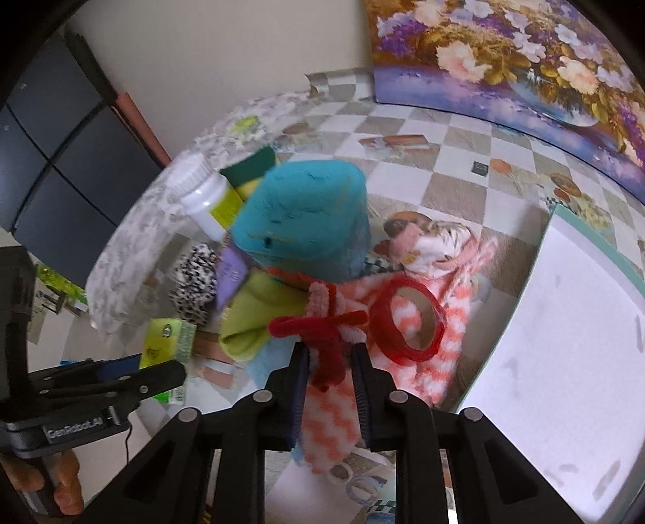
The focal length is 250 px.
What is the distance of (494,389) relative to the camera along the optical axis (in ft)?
0.444

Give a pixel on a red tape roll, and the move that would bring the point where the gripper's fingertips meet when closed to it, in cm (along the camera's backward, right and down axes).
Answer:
(407, 319), offset (-4.1, 5.7, -1.1)

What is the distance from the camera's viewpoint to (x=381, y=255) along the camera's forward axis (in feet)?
0.695

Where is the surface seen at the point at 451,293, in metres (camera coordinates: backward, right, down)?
(-0.162, 0.090, 0.007)

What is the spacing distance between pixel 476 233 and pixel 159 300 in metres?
0.369

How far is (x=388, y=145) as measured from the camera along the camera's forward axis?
0.283m

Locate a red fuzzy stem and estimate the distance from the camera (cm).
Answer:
(323, 327), 11.5 cm

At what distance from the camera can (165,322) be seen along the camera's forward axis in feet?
0.506

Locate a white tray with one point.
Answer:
[564,323]

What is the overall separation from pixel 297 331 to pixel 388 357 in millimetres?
66

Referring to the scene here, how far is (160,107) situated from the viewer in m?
0.756

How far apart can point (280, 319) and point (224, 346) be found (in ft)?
0.202

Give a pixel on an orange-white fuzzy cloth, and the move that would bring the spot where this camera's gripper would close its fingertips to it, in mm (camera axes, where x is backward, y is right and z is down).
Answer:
(418, 380), offset (-14, 58, 26)

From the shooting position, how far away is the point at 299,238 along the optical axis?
0.134 m

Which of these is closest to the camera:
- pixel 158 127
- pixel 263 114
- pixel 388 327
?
pixel 388 327

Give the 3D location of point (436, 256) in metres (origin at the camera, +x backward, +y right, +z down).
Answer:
(-0.134, 0.064, -0.016)

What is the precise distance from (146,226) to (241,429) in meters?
0.478

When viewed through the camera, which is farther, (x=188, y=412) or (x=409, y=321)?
(x=409, y=321)

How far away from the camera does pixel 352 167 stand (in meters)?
0.150

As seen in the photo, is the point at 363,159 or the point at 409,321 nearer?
the point at 409,321

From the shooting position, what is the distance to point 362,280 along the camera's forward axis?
0.584 ft

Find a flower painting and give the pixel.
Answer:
(524,61)
